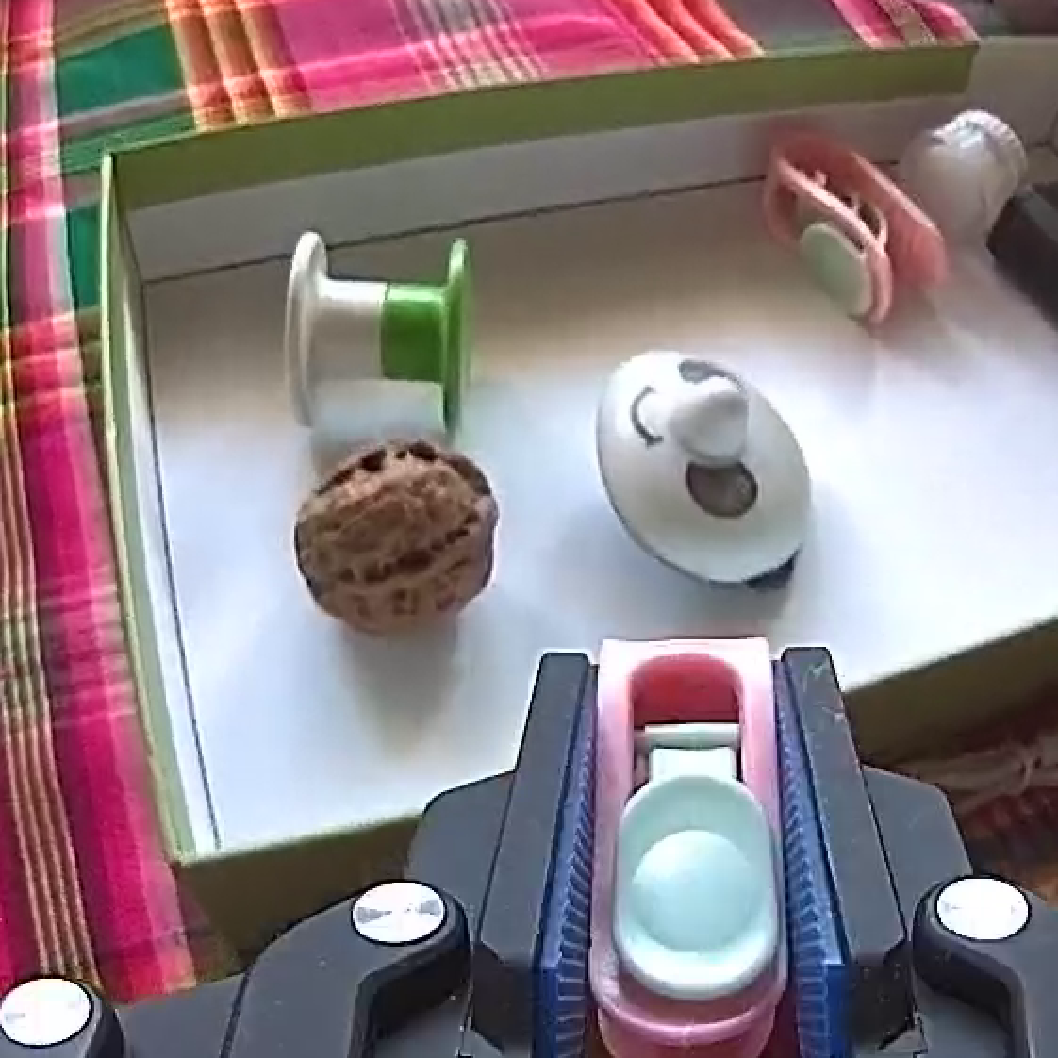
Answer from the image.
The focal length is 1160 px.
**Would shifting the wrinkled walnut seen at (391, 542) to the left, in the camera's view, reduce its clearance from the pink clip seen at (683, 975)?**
no

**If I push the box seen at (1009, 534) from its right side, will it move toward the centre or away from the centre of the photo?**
toward the centre

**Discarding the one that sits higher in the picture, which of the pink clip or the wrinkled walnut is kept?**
the pink clip

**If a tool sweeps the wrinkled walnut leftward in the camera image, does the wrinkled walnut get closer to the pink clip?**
no

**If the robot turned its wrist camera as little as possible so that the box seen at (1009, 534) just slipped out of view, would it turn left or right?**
left

